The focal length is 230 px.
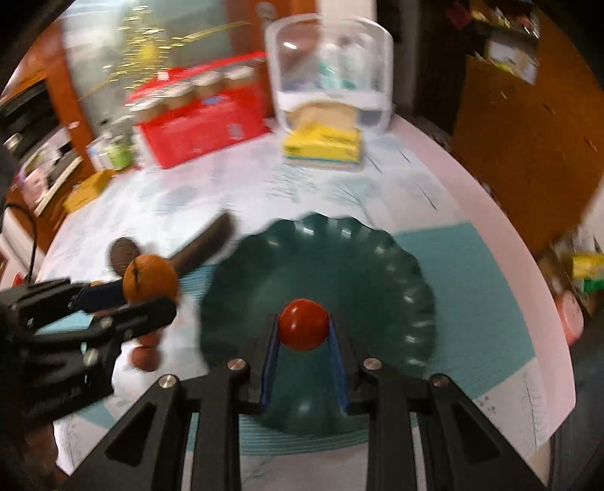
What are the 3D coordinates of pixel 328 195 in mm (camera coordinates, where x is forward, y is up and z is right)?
(344, 99, 40)

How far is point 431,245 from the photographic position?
274 mm

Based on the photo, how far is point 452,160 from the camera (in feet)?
1.313

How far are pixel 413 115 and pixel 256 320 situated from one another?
10.694ft

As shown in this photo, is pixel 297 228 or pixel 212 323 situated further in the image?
pixel 297 228

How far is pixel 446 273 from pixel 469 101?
2000mm

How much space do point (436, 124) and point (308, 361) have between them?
3.081 m

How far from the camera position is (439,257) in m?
0.261

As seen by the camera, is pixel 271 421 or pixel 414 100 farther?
pixel 414 100

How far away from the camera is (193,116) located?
381mm

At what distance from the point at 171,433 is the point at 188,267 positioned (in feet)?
0.802

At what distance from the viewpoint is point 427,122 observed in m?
2.221

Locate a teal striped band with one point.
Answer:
(491, 309)

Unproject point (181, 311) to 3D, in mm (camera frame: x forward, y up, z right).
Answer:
(247, -62, -147)

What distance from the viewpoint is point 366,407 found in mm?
65

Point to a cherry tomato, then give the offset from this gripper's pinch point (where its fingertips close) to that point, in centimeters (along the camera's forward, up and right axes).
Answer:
(304, 324), offset (-2.2, 0.6, 0.0)

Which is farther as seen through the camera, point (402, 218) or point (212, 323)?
point (402, 218)

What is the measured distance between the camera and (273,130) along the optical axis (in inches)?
20.30

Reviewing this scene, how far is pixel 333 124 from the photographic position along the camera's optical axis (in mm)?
351

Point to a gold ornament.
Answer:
(150, 48)
